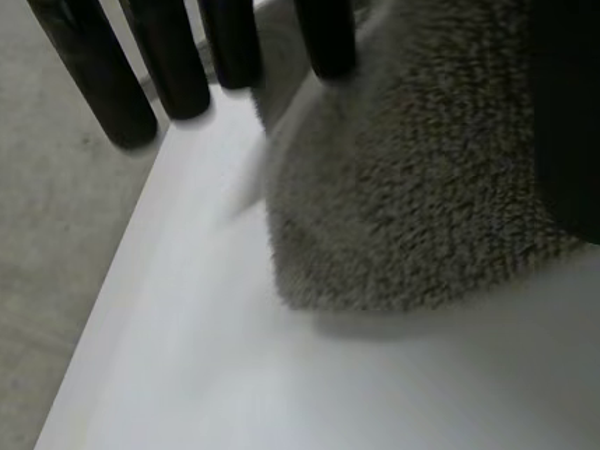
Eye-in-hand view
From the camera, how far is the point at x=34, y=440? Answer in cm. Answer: It's 50.1 centimeters away.
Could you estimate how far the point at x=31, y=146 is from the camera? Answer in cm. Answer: Somewhere near 57.7 centimeters.
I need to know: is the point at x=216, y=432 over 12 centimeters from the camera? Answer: Yes
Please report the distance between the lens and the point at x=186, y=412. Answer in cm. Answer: Roughly 25.4 centimeters.
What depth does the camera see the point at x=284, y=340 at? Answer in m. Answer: It's 0.211 meters away.
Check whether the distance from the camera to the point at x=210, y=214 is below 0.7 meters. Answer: Yes
